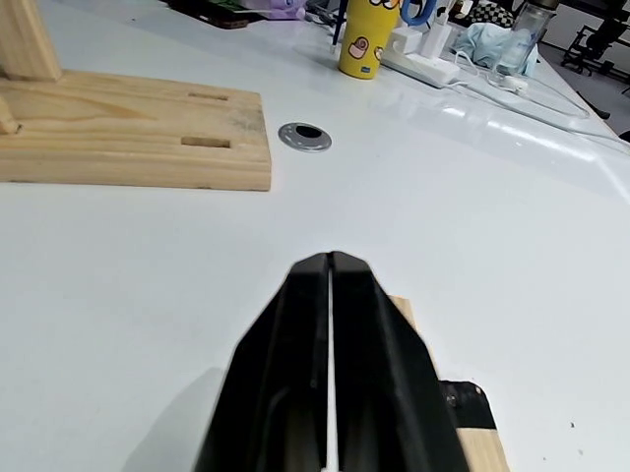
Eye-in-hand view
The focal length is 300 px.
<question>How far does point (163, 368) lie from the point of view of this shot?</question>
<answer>It's about 14.2 centimeters away.</answer>
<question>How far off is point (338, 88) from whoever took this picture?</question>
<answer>45.4 centimeters or so.</answer>
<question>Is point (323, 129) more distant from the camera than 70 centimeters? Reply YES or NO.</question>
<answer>NO</answer>
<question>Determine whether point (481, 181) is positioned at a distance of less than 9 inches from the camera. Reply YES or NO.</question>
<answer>NO</answer>
